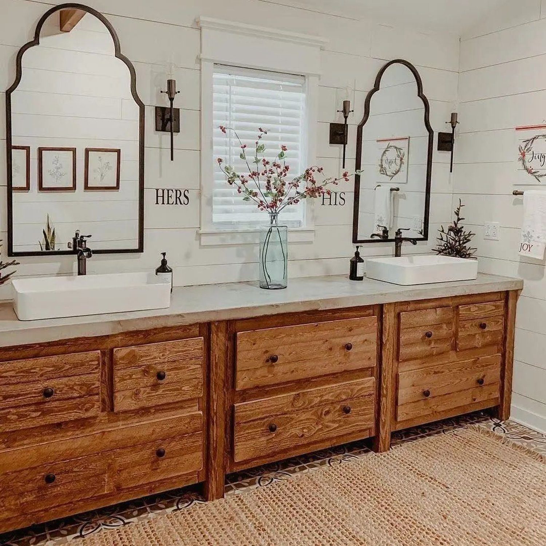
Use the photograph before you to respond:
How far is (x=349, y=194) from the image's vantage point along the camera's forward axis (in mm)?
3387

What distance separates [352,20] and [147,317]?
6.67 ft

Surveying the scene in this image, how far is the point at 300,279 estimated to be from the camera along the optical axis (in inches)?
127

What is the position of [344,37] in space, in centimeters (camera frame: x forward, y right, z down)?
(325, 39, -127)

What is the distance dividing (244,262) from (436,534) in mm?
1533

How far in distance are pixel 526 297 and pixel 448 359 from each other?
61 centimetres

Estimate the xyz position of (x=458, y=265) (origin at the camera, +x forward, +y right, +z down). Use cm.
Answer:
(323, 99, -4)

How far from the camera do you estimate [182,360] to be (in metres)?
2.41

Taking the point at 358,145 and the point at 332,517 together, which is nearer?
the point at 332,517

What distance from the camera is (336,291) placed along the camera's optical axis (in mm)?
2875

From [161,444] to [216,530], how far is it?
15.3 inches

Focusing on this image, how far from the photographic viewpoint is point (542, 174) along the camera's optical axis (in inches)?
127

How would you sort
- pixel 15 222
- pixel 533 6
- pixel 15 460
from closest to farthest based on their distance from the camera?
1. pixel 15 460
2. pixel 15 222
3. pixel 533 6

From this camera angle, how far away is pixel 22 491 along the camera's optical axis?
2.16 meters

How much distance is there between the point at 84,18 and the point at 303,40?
3.61 ft

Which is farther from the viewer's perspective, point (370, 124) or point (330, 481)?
point (370, 124)

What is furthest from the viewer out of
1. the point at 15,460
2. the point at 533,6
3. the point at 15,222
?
the point at 533,6

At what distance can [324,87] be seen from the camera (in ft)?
10.6

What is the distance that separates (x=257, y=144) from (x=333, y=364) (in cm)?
117

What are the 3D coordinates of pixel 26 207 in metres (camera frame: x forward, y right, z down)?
(2.55, -1.04, -0.28)

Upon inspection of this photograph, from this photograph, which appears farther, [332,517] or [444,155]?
[444,155]

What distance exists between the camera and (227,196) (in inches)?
120

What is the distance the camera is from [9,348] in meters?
2.08
